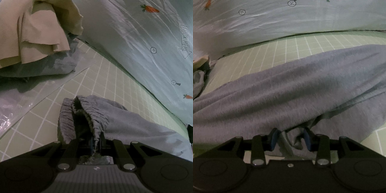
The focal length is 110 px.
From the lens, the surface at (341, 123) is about 14.4 cm away.
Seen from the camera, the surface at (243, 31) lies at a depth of 42.0 cm.
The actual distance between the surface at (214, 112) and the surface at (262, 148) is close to 15.4 cm.
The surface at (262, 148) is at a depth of 6.9 cm.
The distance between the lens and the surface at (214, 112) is 16.7 cm.
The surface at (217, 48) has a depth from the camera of 50.3 cm.
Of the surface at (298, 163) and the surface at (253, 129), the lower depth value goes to the surface at (298, 163).
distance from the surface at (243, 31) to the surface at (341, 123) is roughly 52.9 cm
